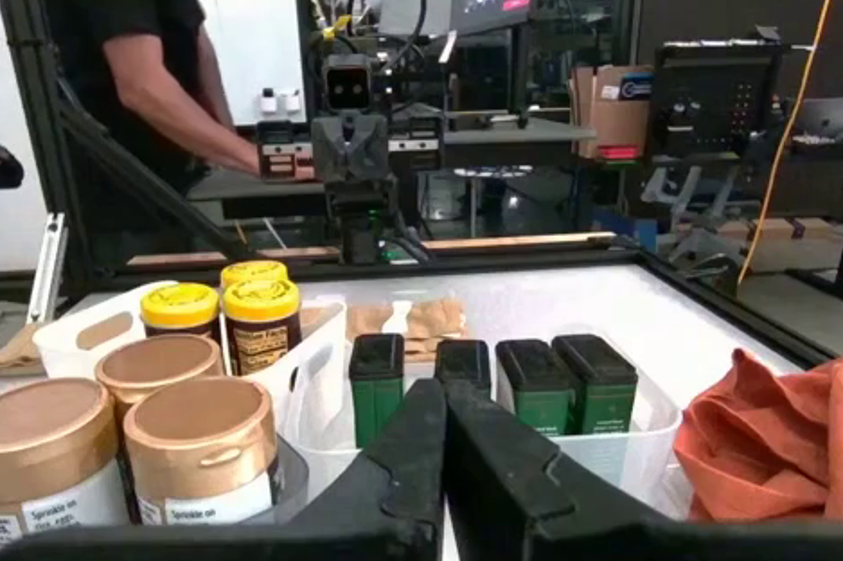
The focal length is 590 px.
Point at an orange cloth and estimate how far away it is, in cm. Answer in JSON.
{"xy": [809, 445], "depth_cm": 32.8}
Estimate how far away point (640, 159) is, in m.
2.363
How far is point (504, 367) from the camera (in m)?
0.332
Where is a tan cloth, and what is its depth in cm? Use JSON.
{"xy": [435, 319], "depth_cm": 59.0}
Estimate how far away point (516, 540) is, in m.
0.063
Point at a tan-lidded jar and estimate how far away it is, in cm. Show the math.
Position in the image: (198, 427)
Edges: (130, 453), (276, 448)
Size in pixels = √((276 − 130)² + (453 − 448)²) = 146 px
Actual size ≈ 5.4 cm
Depth = focal length × actual size / size in pixels = 590 × 5.4 / 146 = 21.8 cm
